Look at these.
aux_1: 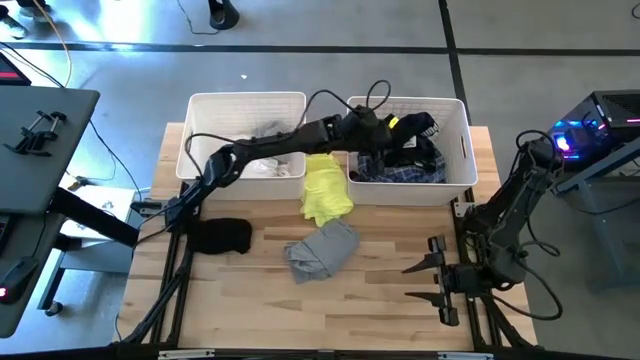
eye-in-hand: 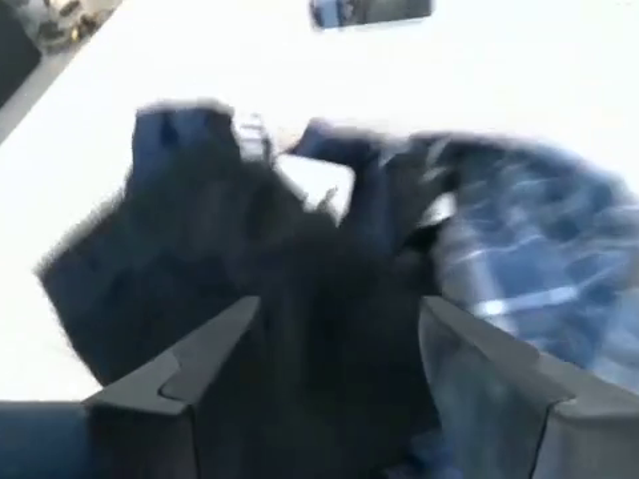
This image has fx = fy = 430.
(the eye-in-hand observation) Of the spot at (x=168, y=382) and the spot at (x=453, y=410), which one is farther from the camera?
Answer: the spot at (x=453, y=410)
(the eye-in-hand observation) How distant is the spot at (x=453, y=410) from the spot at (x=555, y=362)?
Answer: ~2.5 centimetres
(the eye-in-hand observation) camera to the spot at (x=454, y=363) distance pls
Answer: ~8.7 centimetres
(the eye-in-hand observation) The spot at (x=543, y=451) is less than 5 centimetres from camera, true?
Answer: no
